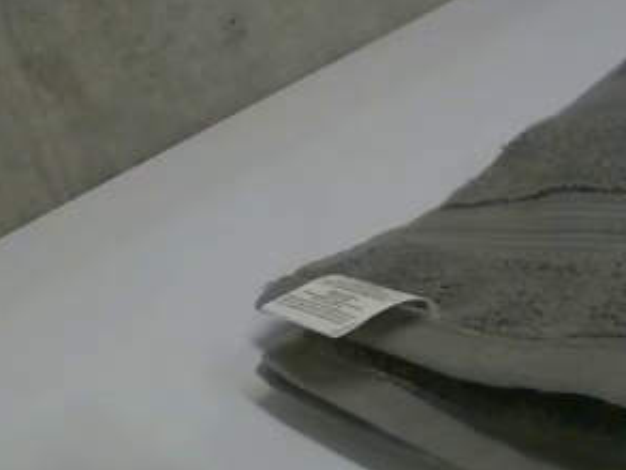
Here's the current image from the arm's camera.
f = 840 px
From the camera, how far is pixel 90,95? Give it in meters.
It's 0.685 m away.
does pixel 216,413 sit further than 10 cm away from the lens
Yes
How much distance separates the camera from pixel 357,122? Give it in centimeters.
Somewhere near 64.6 cm.
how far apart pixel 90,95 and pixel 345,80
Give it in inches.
Estimated: 9.1 in.
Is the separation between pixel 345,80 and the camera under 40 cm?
No
